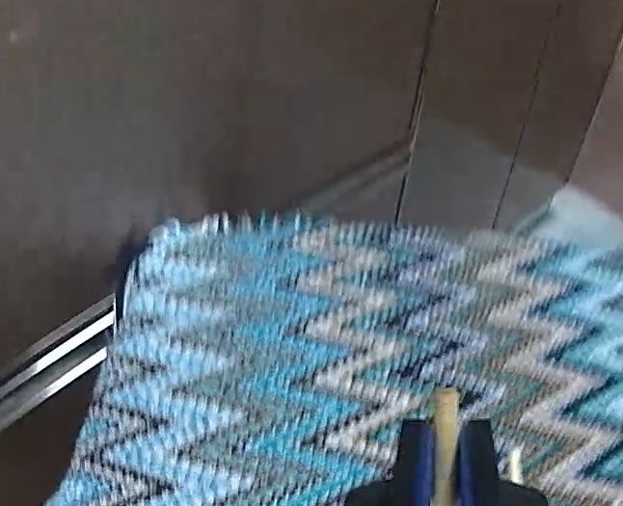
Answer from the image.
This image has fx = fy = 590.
* **depth order the zigzag mat seen at (263,327) vs the point at (561,486) - farther:** zigzag mat seen at (263,327)
* **the point at (599,228) camera distance (centimetres):** 112.2
* **the point at (405,392) depth value (centimetres):** 32.9
